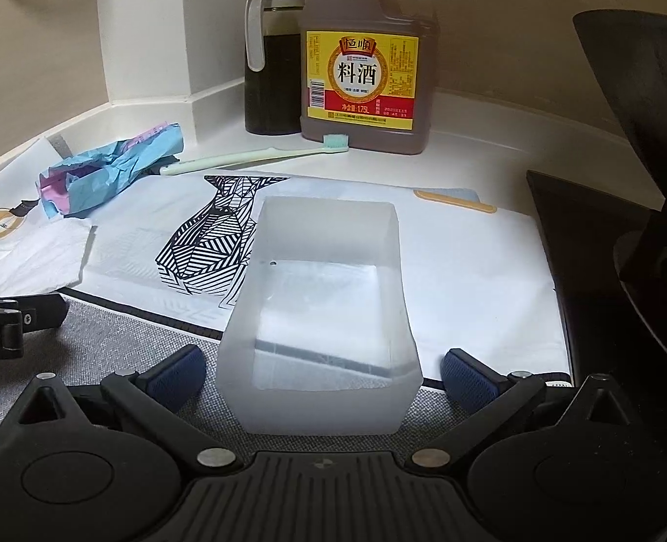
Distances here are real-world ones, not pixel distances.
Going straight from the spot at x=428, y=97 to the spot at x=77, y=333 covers 35 cm.
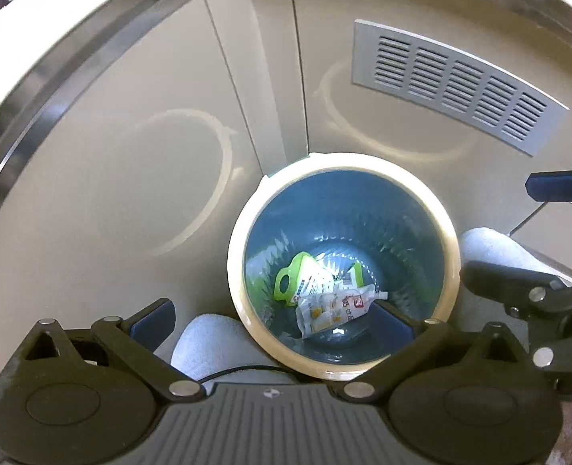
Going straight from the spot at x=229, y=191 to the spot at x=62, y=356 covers 29 cm.
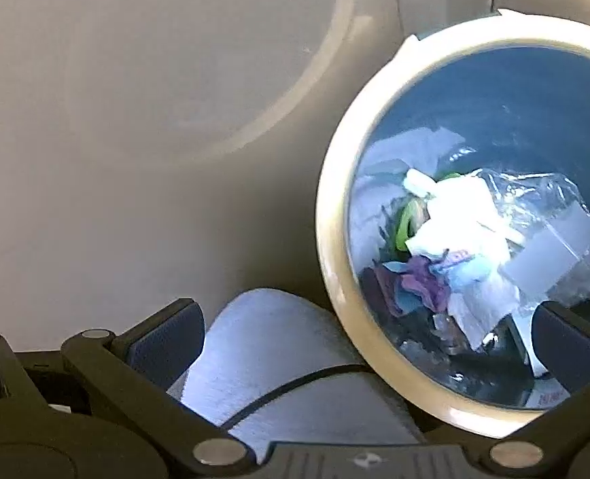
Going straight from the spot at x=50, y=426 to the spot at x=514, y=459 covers 7 cm.
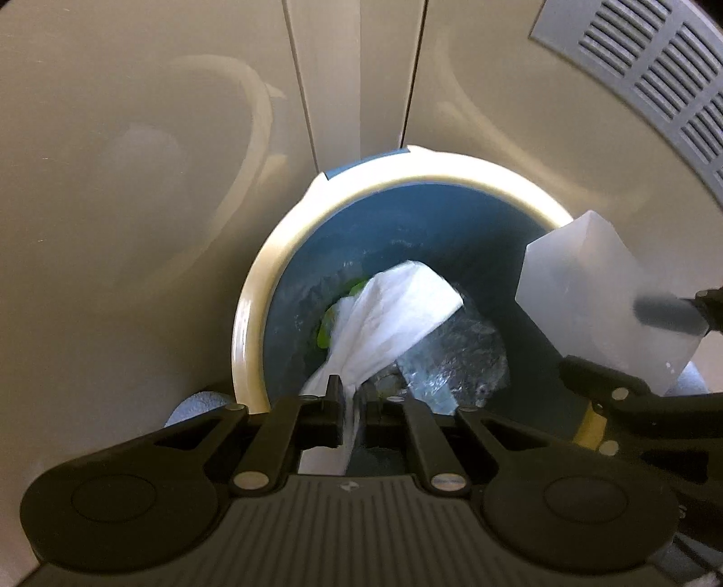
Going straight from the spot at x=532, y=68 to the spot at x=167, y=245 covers 24 cm.
